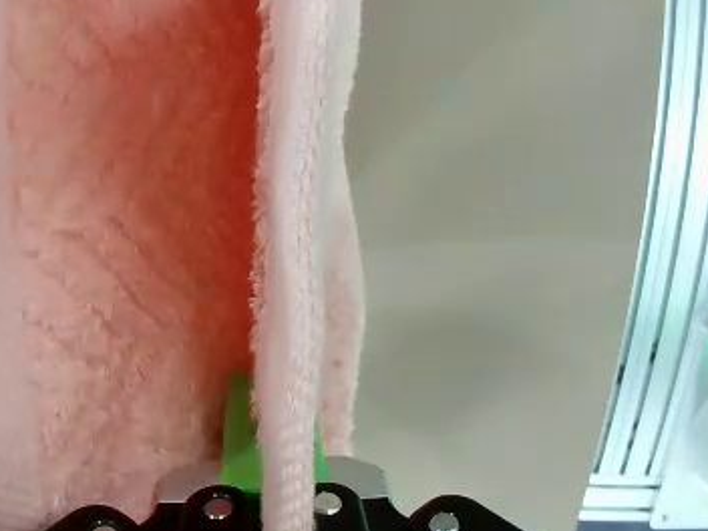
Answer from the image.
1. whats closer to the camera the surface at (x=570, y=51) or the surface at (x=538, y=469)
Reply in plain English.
The nearer one is the surface at (x=570, y=51).
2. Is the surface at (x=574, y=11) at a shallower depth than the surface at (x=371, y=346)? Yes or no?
Yes
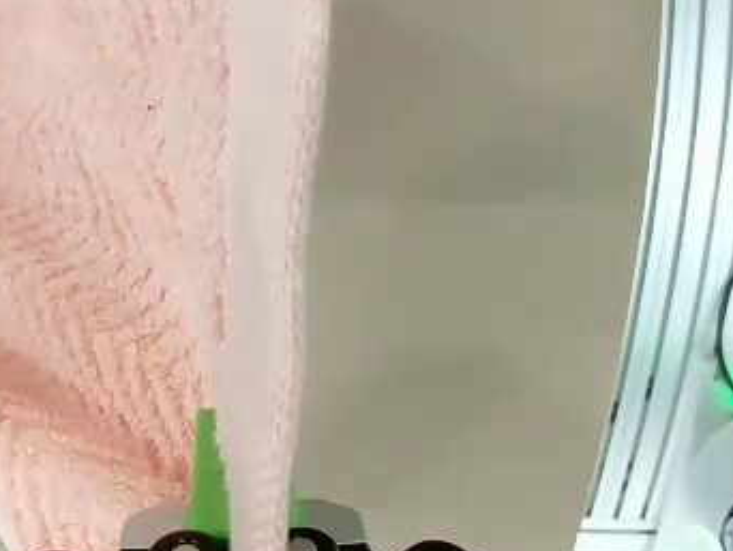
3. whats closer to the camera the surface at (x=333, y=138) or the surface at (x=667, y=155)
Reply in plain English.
The nearer one is the surface at (x=333, y=138).
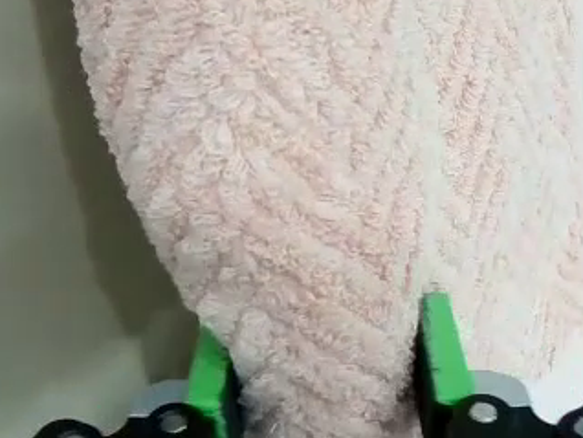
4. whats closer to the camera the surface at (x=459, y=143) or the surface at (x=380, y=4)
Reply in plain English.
The nearer one is the surface at (x=380, y=4).
